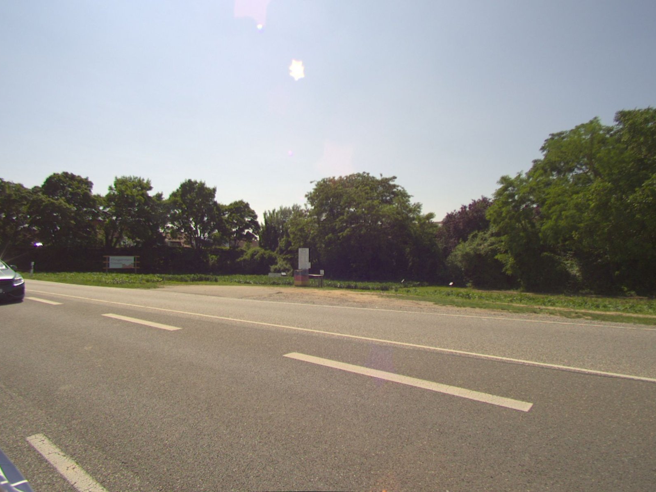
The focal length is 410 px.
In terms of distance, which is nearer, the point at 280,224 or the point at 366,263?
the point at 366,263

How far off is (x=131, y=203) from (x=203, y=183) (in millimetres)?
13542

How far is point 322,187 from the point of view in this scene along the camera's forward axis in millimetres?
54350

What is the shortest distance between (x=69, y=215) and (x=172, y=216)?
23.2 metres

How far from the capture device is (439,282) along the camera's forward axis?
48.2 meters

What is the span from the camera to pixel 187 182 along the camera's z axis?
6471 cm

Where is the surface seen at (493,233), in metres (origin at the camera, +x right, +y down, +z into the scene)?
(18.20, -1.32, 45.86)

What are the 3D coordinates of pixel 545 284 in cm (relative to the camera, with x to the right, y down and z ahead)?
(2101, 360, 4047)

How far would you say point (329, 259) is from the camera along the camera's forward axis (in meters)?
53.7

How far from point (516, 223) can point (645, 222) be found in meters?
11.4

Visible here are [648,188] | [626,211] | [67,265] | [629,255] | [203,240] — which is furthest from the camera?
[203,240]

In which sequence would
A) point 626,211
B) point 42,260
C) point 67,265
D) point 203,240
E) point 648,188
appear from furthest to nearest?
point 203,240
point 67,265
point 42,260
point 626,211
point 648,188

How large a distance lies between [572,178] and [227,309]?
37.2 m

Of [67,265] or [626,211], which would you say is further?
[67,265]

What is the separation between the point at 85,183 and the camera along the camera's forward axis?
5246 cm

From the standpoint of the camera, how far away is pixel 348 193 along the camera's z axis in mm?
51530

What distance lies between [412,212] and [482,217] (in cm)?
801

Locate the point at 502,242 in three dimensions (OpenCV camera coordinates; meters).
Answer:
(18.86, -0.42, 45.02)

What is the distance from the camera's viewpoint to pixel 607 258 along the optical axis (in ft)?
123

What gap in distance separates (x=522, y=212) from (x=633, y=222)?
9949mm

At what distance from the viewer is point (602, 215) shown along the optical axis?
118ft

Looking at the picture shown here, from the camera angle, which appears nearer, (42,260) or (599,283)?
(599,283)

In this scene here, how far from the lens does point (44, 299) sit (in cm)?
1295
